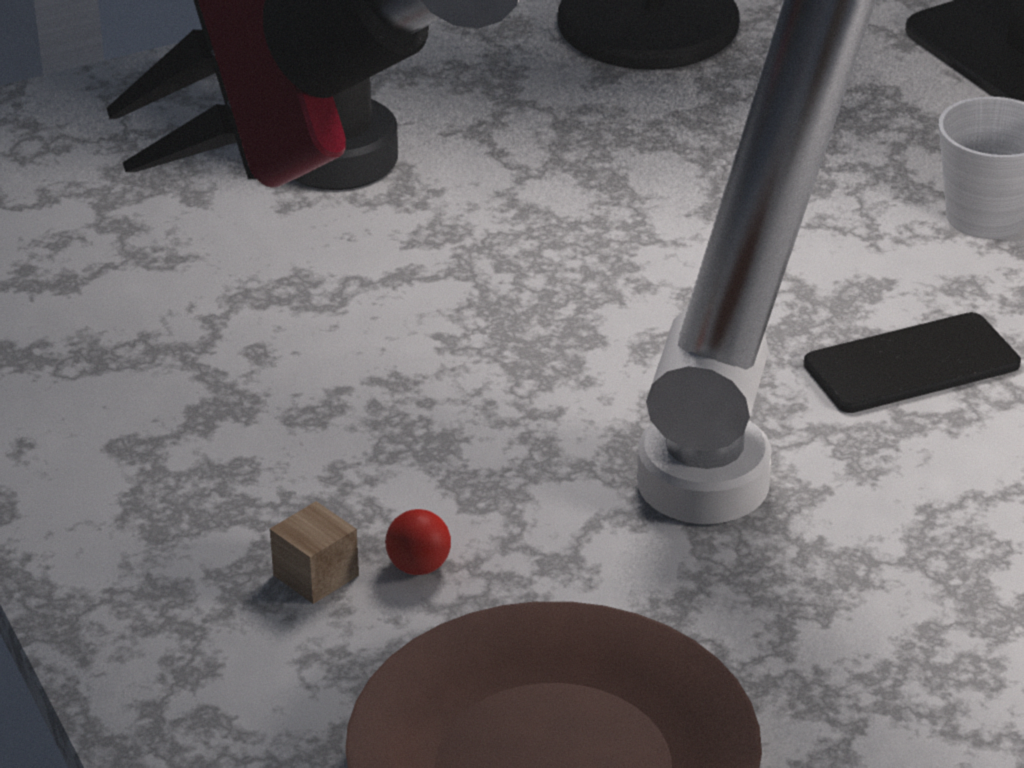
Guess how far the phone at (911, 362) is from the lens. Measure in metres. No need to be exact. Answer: It's 1.9 metres away.
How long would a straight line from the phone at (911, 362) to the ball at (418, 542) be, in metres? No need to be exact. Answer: They're about 0.4 metres apart.
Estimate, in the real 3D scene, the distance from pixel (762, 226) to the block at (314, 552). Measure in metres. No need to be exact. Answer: Approximately 0.3 metres.
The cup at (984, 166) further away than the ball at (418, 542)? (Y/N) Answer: Y.
